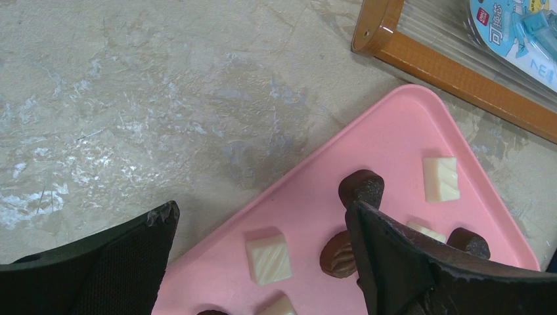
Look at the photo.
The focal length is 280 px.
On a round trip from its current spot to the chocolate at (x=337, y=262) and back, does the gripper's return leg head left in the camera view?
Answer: yes
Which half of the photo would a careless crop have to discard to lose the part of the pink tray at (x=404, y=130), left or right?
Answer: right
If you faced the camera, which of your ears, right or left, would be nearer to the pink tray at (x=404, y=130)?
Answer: left
